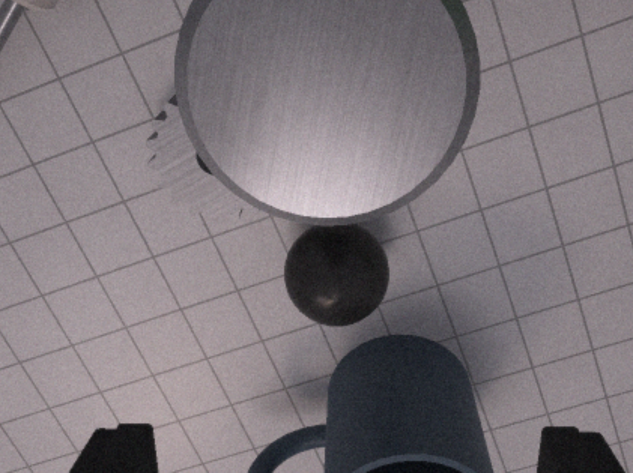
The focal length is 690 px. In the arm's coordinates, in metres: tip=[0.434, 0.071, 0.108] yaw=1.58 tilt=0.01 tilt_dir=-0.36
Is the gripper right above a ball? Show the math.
Ball: pixel (336, 274)
Where the gripper would land: (348, 151)
Offset right in the picture ~ -0.004 m
Offset up in the picture ~ -0.036 m
Picture right, in the arm's axes = (cos(yaw), sin(yaw)) = (cos(1.58), sin(1.58)) = (-0.009, 1.000)
Picture up, in the arm's axes = (-sin(yaw), cos(yaw)) = (-1.000, -0.009)
Move = offset right * picture right + offset up * picture up = -0.004 * (-0.009, 1.000) + (-0.036) * (-1.000, -0.009) = (0.036, -0.004) m
Target = tip + move = (0.434, 0.071) + (0.036, -0.004) = (0.470, 0.067) m
Distance to move = sqrt(0.036**2 + (-0.004)**2) = 0.036 m
Lined up (within 0.02 m)? 0.036 >= 0.02, so no
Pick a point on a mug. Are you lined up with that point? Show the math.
Mug: pixel (393, 415)
Where the gripper would land: (348, 151)
Offset right in the picture ~ 0.017 m
Offset up in the picture ~ -0.088 m
Picture right, in the arm's axes = (cos(yaw), sin(yaw)) = (cos(1.58), sin(1.58)) = (-0.009, 1.000)
Picture up, in the arm's axes = (-sin(yaw), cos(yaw)) = (-1.000, -0.009)
Move = offset right * picture right + offset up * picture up = 0.017 * (-0.009, 1.000) + (-0.088) * (-1.000, -0.009) = (0.088, 0.018) m
Target = tip + move = (0.434, 0.071) + (0.088, 0.018) = (0.522, 0.089) m
Distance to move = sqrt(0.088**2 + 0.018**2) = 0.090 m
Lined up (within 0.02 m)? 0.090 >= 0.02, so no
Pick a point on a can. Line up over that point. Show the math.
Can: pixel (327, 75)
Where the gripper would land: (348, 151)
Offset right in the picture ~ -0.005 m
Offset up in the picture ~ 0.053 m
Picture right, in the arm's axes = (cos(yaw), sin(yaw)) = (cos(1.58), sin(1.58)) = (-0.009, 1.000)
Picture up, in the arm's axes = (-sin(yaw), cos(yaw)) = (-1.000, -0.009)
Move = offset right * picture right + offset up * picture up = -0.005 * (-0.009, 1.000) + 0.053 * (-1.000, -0.009) = (-0.053, -0.005) m
Target = tip + move = (0.434, 0.071) + (-0.053, -0.005) = (0.381, 0.066) m
Distance to move = sqrt((-0.053)**2 + (-0.005)**2) = 0.053 m
Already lined up (within 0.02 m)? 0.053 >= 0.02, so no
